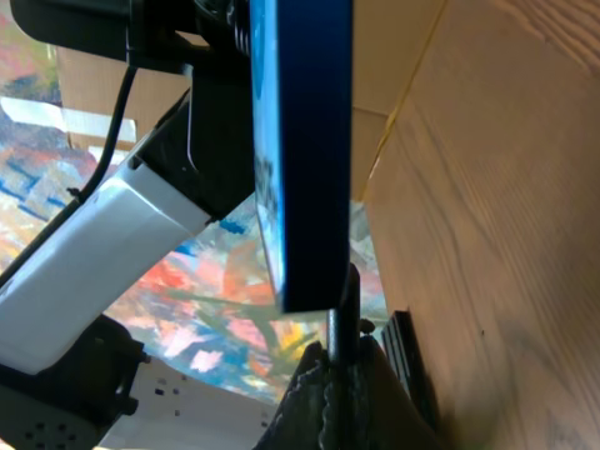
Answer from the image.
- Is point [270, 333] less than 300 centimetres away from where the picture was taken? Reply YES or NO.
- YES.
